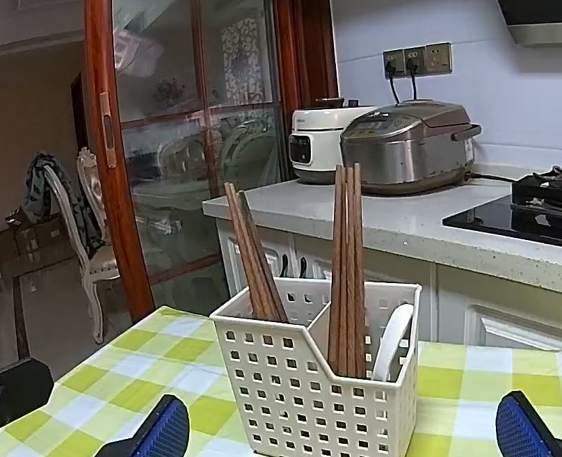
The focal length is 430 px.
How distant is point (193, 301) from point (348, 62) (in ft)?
3.31

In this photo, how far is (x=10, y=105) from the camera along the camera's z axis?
171.69 inches

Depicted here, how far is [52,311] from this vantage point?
117.63 inches

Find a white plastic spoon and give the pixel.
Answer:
(393,339)

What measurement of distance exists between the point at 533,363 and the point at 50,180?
230.5 centimetres

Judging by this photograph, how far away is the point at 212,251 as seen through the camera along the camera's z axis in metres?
1.50

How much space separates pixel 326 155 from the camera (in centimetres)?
120.0

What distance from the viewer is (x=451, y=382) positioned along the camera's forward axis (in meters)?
0.42

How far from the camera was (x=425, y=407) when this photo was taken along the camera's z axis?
386mm

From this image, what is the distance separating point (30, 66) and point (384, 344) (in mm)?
5643

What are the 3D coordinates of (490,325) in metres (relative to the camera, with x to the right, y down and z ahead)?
(0.323, 0.145, 0.595)

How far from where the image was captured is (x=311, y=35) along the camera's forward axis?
4.948 ft

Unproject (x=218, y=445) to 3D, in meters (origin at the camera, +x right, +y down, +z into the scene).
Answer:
(-0.067, 0.208, 0.380)

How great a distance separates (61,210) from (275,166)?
1.26 meters

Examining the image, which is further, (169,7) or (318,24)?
(318,24)

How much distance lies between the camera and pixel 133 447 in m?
0.09

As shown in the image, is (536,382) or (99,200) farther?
(99,200)

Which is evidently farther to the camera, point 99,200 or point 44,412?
point 99,200
